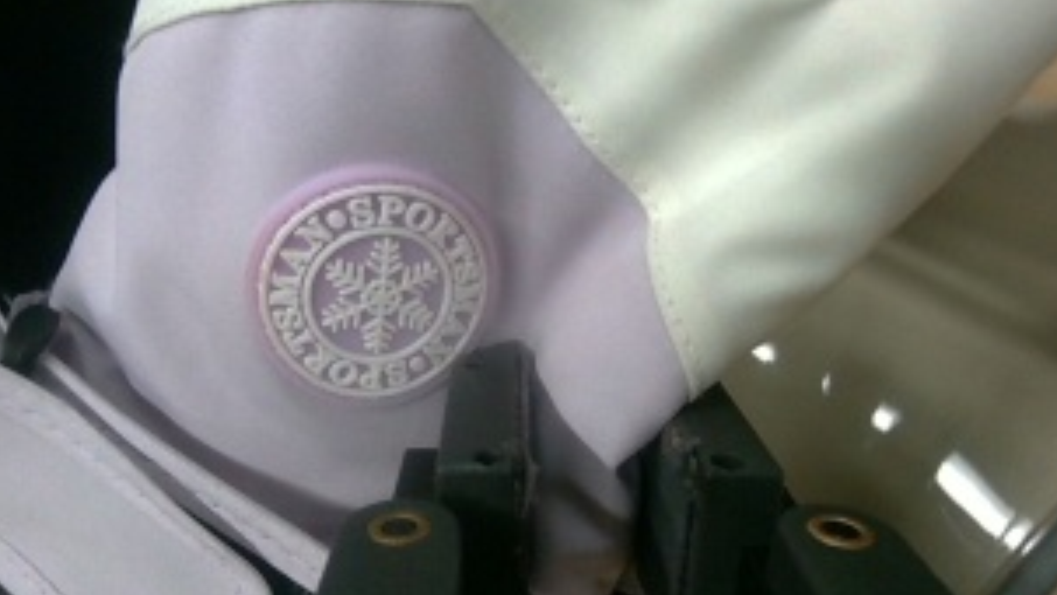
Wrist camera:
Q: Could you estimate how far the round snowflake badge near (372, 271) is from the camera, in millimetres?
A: 89 mm
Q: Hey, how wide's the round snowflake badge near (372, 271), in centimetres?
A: 2.7 cm
